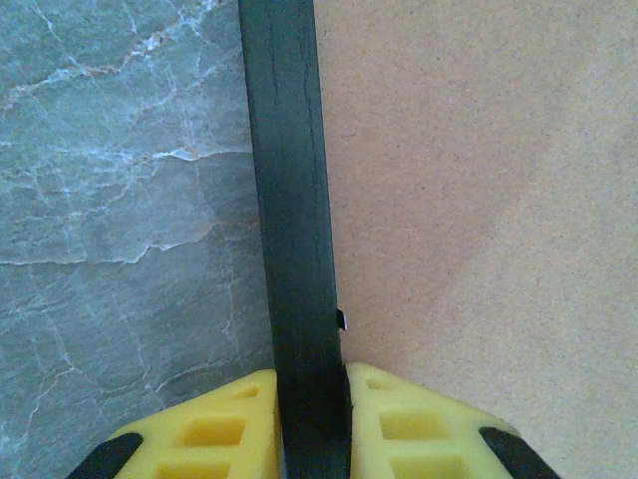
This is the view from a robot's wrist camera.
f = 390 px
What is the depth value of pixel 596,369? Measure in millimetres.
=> I'd say 114 mm.
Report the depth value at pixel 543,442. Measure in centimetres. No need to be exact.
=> The camera is 11 cm from pixel 543,442.
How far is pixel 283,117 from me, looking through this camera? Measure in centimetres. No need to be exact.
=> Pixel 283,117 sits about 8 cm away.
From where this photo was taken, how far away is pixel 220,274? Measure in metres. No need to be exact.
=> 0.10 m from the camera.
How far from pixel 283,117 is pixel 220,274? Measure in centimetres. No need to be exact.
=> I'd say 4 cm.
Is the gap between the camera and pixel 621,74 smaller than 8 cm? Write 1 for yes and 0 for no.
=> 0
